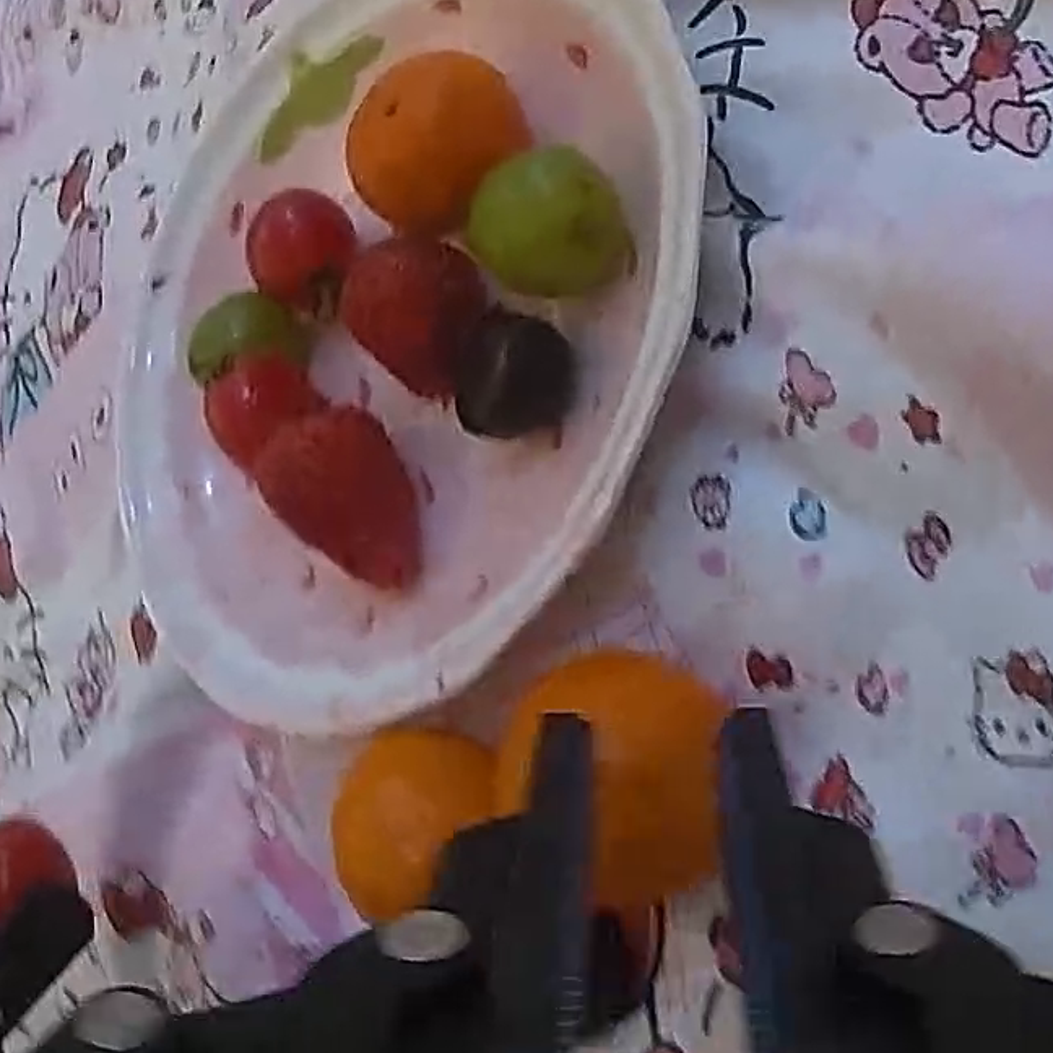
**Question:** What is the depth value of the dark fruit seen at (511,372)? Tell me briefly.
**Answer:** The dark fruit seen at (511,372) has a depth from the camera of 19 centimeters.

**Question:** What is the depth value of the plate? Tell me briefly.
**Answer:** The plate has a depth from the camera of 22 centimeters.

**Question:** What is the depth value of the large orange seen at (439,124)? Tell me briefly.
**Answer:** The large orange seen at (439,124) has a depth from the camera of 20 centimeters.

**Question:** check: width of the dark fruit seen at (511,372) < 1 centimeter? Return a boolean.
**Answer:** false

